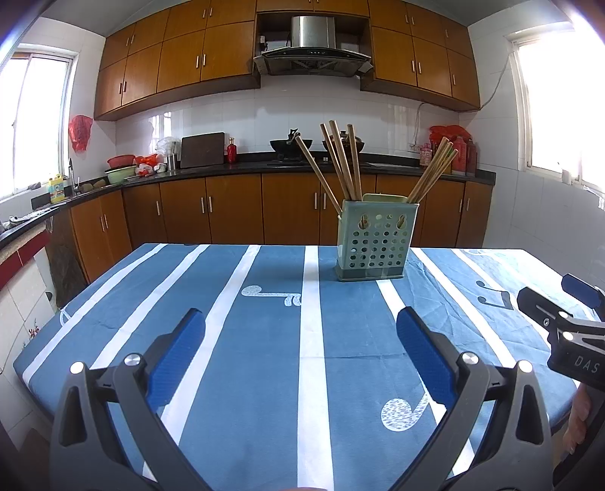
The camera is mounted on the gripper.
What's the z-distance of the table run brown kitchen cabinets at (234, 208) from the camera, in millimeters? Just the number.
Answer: 1447
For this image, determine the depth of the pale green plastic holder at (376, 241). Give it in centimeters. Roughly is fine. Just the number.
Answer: 37
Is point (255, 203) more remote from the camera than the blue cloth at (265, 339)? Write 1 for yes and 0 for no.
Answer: 1
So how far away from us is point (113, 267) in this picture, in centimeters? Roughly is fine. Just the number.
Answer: 40
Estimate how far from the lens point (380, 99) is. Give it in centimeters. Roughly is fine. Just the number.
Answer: 167
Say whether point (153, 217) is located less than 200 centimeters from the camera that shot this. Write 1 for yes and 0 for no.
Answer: 1
